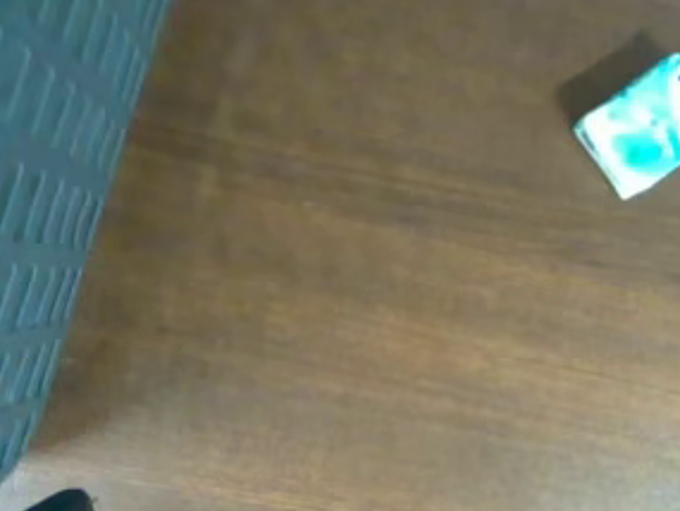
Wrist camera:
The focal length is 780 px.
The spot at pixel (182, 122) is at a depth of 468 millimetres.
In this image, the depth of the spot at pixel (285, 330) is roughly 456 millimetres.
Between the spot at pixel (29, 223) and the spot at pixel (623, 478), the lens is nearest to the spot at pixel (29, 223).
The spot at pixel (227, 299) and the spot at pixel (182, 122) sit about 104 millimetres from each other.
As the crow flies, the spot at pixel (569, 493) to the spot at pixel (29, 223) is 314 millimetres.
